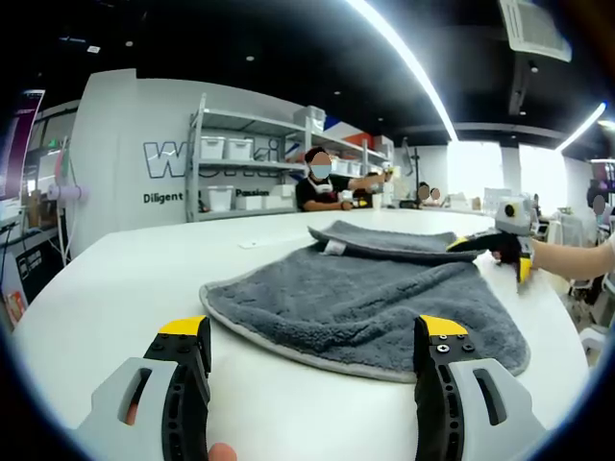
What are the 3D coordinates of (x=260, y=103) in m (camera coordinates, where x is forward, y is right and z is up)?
(2.755, -0.808, 2.040)

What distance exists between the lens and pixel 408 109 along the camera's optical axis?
354.0cm

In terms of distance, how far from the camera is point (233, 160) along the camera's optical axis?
1.995 m

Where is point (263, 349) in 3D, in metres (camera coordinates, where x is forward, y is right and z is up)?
(0.136, -0.037, -0.092)

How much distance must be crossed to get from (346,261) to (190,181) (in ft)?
8.186

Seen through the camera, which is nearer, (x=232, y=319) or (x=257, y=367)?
(x=257, y=367)

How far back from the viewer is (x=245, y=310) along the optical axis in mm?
159

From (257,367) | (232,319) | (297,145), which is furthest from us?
(297,145)

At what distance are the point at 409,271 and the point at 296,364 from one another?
214mm

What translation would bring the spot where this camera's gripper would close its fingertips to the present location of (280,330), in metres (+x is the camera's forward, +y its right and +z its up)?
(0.016, -0.021, -0.026)

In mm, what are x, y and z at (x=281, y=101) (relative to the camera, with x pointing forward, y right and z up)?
(3017, -523, 2239)

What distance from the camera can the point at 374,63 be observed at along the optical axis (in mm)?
2162

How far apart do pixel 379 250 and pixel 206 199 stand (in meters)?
2.203

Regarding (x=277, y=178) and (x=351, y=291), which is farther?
(x=277, y=178)

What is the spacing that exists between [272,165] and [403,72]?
260.1 centimetres

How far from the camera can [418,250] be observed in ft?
1.162

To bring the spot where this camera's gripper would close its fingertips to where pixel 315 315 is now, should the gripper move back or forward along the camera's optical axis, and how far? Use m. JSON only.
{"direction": "forward", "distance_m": 0.044}

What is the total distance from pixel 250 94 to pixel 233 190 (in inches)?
62.49

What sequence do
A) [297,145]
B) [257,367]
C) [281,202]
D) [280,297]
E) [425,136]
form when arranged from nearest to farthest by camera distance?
[257,367], [280,297], [281,202], [297,145], [425,136]

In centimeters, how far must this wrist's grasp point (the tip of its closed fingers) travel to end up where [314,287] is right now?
10.4

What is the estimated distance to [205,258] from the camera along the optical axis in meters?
0.354

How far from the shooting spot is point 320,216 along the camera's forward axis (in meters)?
1.102

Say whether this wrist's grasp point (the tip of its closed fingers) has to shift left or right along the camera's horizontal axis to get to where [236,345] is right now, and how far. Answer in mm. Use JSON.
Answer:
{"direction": "left", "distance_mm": 57}

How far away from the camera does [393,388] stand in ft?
0.301

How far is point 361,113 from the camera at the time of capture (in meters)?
3.914

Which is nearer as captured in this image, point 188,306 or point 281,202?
point 188,306

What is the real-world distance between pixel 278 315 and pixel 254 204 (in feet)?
7.683
